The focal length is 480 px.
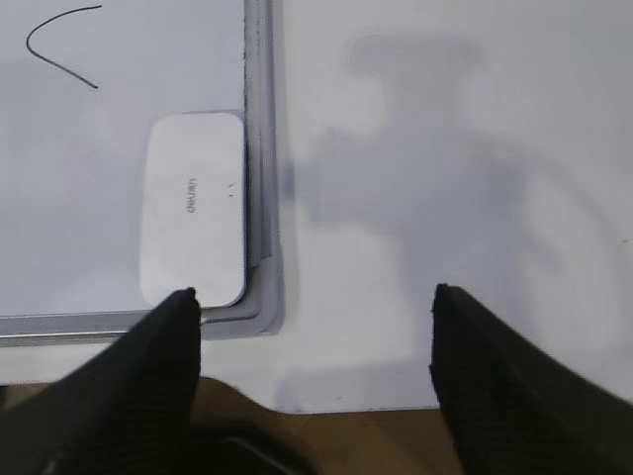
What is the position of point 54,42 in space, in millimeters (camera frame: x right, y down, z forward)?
(-207, -139, 384)

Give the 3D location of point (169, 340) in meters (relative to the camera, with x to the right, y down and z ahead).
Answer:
(-0.030, 0.025, 0.099)

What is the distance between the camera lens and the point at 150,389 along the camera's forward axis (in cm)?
8.8

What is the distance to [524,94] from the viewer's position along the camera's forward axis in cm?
36.7

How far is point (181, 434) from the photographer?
10.3 cm

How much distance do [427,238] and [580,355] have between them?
0.381 ft

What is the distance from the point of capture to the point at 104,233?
0.329 m

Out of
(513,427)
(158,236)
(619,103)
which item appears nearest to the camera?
(513,427)

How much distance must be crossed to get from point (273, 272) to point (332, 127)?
0.400 feet

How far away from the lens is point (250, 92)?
0.362 meters

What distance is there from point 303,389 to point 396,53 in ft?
0.845

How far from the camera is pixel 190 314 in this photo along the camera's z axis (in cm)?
11.3

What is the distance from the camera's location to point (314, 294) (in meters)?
0.321

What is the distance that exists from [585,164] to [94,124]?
355 mm

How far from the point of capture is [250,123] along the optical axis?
353mm

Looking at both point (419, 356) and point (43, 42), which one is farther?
point (43, 42)

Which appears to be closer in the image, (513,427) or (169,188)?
(513,427)

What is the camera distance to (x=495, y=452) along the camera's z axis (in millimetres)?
86

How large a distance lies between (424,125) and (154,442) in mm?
312

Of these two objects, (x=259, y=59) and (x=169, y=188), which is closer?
(x=169, y=188)

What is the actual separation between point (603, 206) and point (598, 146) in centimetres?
4.6

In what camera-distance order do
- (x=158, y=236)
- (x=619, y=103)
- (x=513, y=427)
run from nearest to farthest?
1. (x=513, y=427)
2. (x=158, y=236)
3. (x=619, y=103)

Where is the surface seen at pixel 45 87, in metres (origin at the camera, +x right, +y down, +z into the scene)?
(-0.206, -0.099, 0.369)
